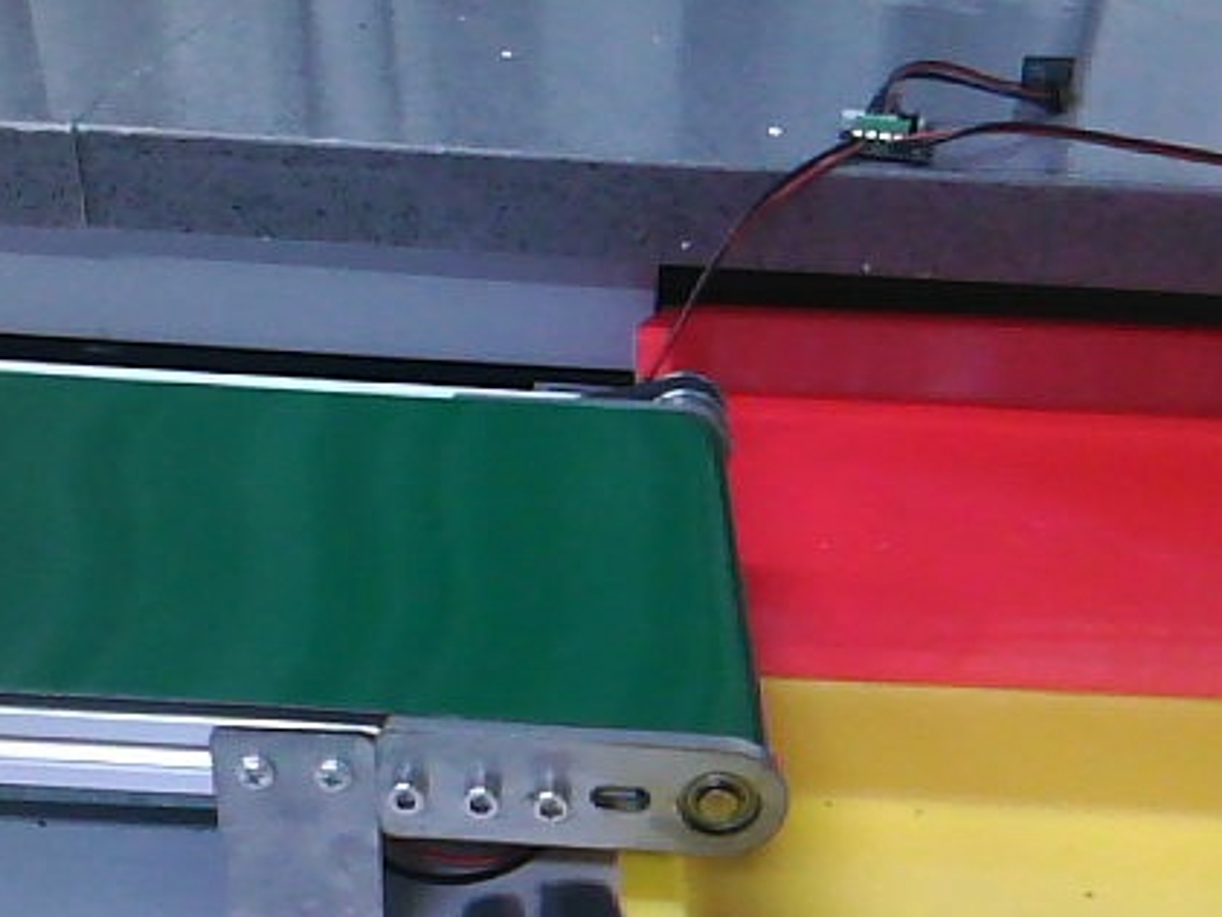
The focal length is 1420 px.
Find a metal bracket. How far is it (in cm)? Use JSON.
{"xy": [297, 793], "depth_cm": 29.2}
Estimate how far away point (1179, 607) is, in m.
0.448
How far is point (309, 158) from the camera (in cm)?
52.3
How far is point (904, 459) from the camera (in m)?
0.529
